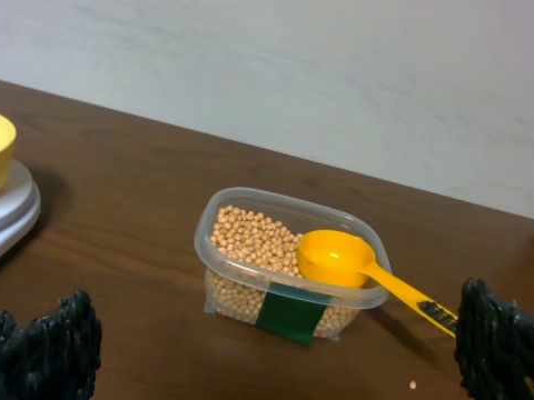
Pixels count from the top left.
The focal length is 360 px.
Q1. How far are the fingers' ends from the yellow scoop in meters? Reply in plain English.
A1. Roughly 0.230 meters.

